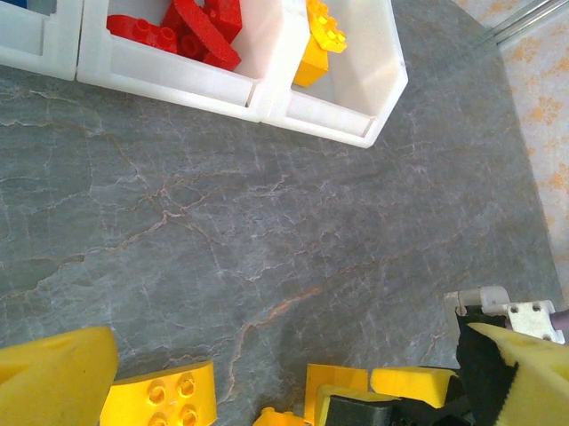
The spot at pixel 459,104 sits 0.533 m from the camera.
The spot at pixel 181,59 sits 0.210 m from the camera.
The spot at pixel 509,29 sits 0.726 m from the camera.
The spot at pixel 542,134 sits 0.679 m from the camera.
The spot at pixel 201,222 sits 0.242 m from the camera.
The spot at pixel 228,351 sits 0.229 m from the camera.
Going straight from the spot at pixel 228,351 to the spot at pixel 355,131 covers 0.207 m.
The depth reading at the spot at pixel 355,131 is 0.307 m.
